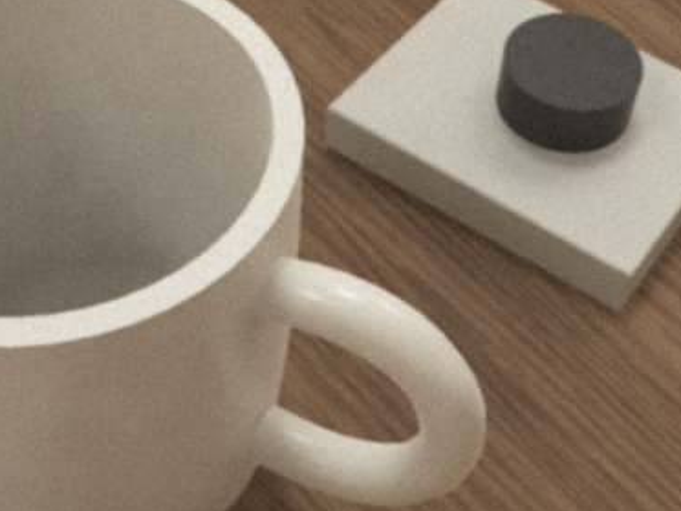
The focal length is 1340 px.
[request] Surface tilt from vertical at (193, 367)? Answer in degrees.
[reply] 1°
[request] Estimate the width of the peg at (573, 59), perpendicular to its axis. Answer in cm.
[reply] 3.1 centimeters
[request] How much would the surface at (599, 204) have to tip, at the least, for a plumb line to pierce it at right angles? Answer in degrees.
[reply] 0°
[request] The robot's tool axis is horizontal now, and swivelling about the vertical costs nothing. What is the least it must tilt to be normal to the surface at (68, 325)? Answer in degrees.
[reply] 90°
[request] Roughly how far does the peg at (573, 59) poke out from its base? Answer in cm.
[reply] 1.3 centimeters
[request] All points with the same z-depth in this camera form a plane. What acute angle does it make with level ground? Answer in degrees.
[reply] 38°
